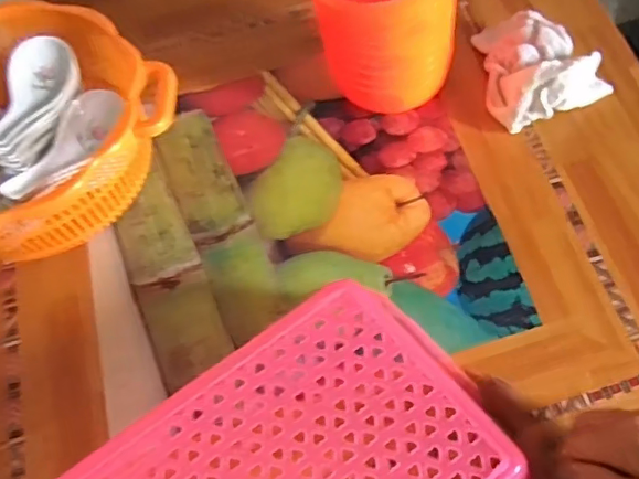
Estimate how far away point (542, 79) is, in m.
0.504
